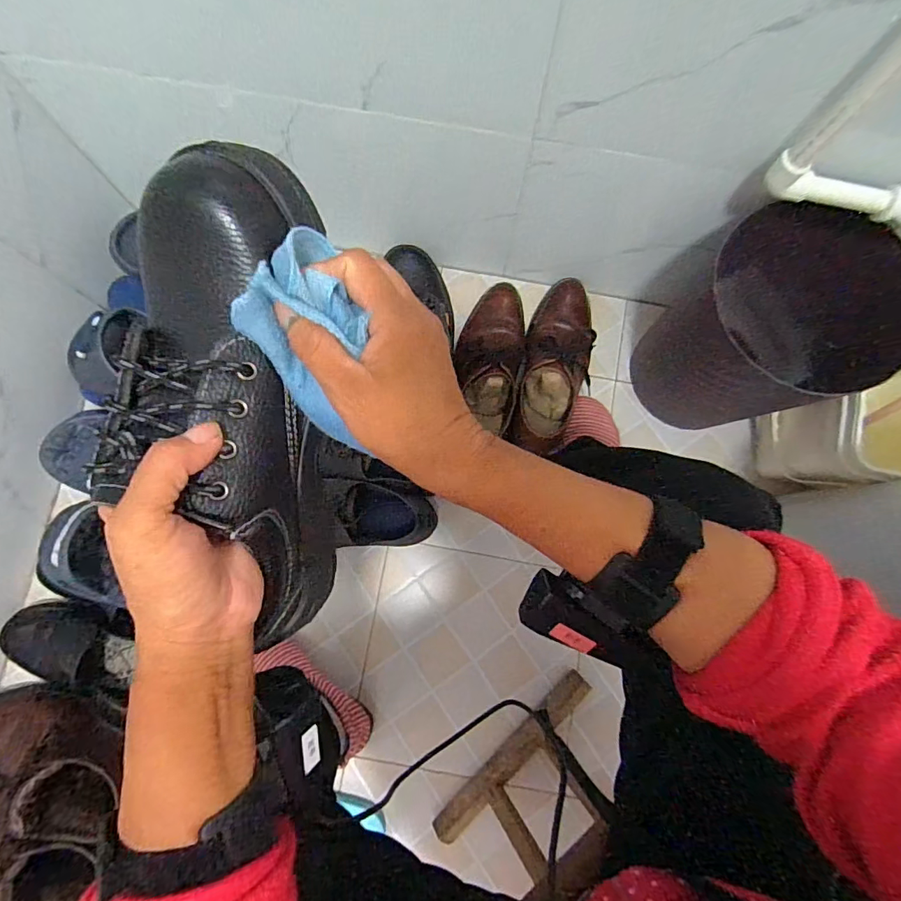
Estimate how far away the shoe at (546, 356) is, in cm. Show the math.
Opposite edges: (571, 278), (540, 454)
Real span across the view ≈ 27.1 cm
Span in pixels = √((571 − 540)² + (454 − 278)²) = 179 px
Focal length ≈ 490 px
Depth = focal length × real span / span in pixels = 490 × 27.1 / 179 = 74.2 cm
